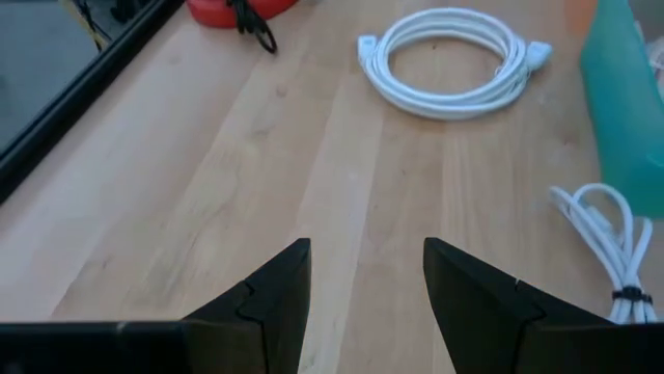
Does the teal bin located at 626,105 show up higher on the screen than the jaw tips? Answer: Yes.
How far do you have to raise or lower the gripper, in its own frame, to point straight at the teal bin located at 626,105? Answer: Up: 3.5 cm.
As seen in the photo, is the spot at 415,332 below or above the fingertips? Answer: Below.
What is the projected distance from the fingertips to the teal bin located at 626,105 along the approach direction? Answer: 10.6 cm.
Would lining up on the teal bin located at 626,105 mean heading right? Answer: Yes.
